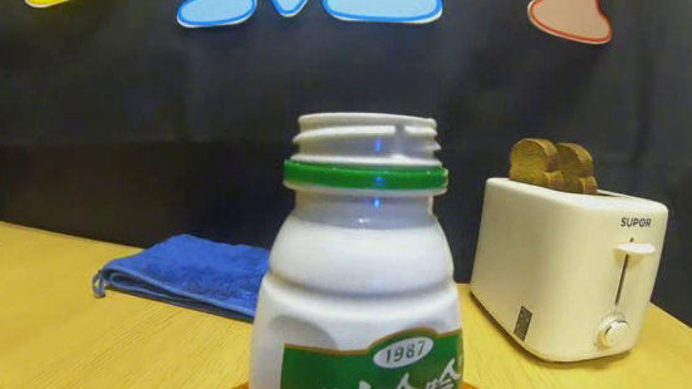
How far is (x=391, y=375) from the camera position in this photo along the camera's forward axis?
7.4 centimetres

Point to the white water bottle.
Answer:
(356, 313)

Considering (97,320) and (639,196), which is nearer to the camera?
(97,320)

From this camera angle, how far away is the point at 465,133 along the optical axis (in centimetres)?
47.1

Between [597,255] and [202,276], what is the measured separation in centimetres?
36.2

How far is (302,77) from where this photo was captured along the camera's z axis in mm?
465

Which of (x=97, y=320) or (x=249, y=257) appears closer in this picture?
(x=97, y=320)

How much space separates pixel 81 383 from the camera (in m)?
0.213

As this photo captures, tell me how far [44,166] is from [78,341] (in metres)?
0.402

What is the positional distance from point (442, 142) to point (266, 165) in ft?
0.718

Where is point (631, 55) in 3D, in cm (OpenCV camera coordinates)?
(40.9, -23.2, 43.9)

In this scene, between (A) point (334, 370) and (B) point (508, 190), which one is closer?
(A) point (334, 370)

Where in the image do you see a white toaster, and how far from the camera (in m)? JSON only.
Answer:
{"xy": [565, 269], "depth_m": 0.270}

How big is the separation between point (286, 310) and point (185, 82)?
482 mm

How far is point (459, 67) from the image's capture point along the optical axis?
0.453m

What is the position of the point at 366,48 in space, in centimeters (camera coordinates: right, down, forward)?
(2.4, -20.0, 45.3)

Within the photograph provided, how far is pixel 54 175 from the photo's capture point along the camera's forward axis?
51.4 centimetres

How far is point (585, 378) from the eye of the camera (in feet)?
0.857

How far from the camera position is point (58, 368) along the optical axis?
222 mm
